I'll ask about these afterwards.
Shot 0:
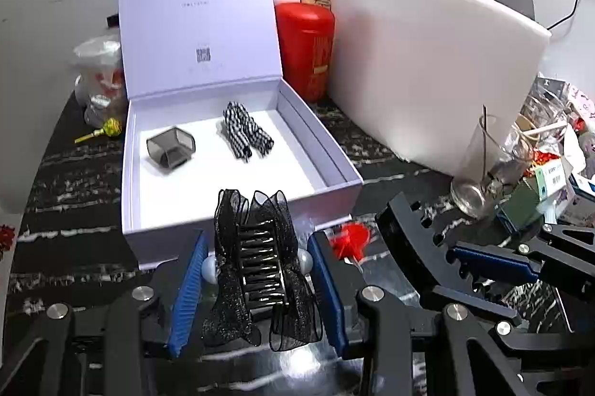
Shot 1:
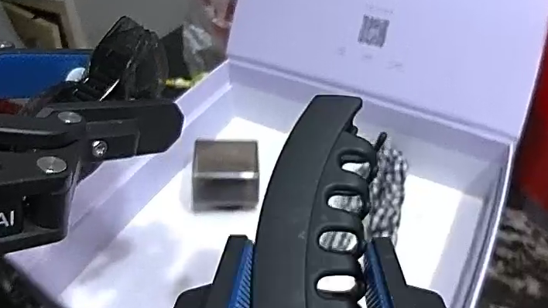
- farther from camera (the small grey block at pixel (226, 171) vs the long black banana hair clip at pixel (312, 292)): small grey block
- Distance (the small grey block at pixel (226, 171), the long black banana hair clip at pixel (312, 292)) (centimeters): 19.9
